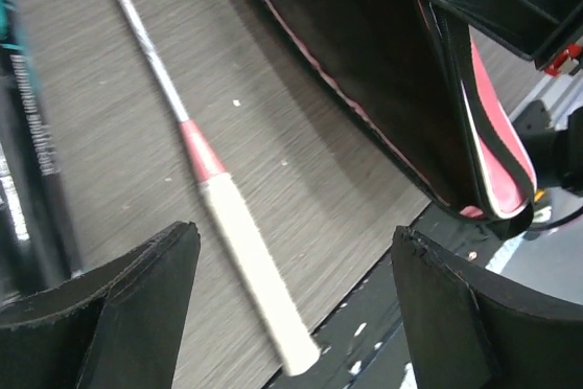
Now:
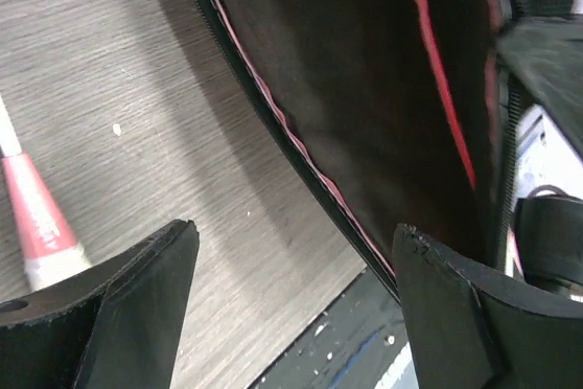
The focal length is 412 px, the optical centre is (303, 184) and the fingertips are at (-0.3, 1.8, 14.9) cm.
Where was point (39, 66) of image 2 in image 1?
[189, 69]
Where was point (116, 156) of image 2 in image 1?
[239, 120]
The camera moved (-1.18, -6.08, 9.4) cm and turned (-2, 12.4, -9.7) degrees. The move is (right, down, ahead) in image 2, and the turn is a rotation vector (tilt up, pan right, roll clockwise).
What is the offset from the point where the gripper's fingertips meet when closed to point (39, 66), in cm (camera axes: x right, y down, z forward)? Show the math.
In image 1: (189, 69)
Lens distortion: small
With the camera's turn undone = (189, 69) rotated by (2, -12.4, 9.7) degrees = (109, 15)
Disparity in x = 109 − 39 = 70 px
Pixels from centre = 109 − 303 = -194 px
Depth = (focal length × move right − pixels from centre × move ahead) ÷ disparity = (412 × (-1.18) − (-194) × 9.4) ÷ 70 = (-486.16 − (-1823.6)) ÷ 70 = 1337.44 ÷ 70 = 19.1 cm
Right of the camera ≈ -12.5 cm
Down from the camera ≈ -5.5 cm
From the fingertips = (right, down, depth) − fingertips = (-12.5, -5.5, 19.1) − (-0.3, 1.8, 14.9) = (-12.2, -7.3, 4.2) cm
If I closed now, would that point be between the fingertips? no
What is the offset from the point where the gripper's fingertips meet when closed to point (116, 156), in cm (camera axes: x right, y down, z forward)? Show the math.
In image 1: (239, 120)
Lens distortion: small
With the camera's turn undone = (239, 120) rotated by (2, -12.4, 9.7) degrees = (157, 83)
Disparity in y = 83 − 156 = -73 px
Pixels from centre = 83 − 184 = -101 px
Depth = (focal length × move down − pixels from centre × move ahead) ÷ disparity = (412 × (-6.08) − (-101) × 9.4) ÷ (-73) = (-2504.96 − (-949.4)) ÷ (-73) = -1555.56 ÷ (-73) = 21.3 cm
Right of the camera = (x − centre x) × depth ÷ focal length = (116 − 303) × 21.3 ÷ 412 = -9.7 cm
Down from the camera = (y − centre y) × depth ÷ focal length = (156 − 184) × 21.3 ÷ 412 = -1.4 cm
From the fingertips = (right, down, depth) − fingertips = (-9.7, -1.4, 21.3) − (-0.3, 1.8, 14.9) = (-9.4, -3.2, 6.4) cm
If I closed now, would that point be between the fingertips? no
